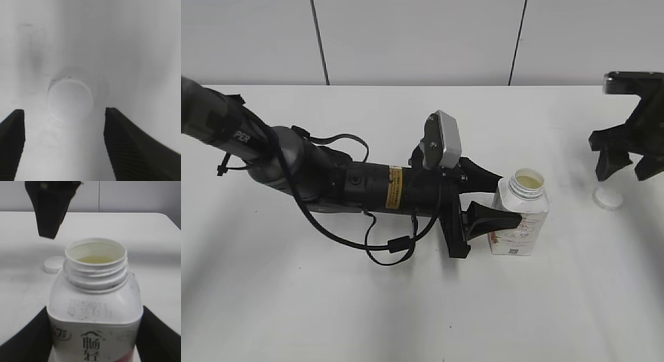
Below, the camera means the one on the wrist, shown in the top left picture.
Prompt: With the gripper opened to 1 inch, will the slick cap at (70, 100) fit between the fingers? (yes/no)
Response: no

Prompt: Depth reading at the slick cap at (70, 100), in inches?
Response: About 6.3 inches from the camera.

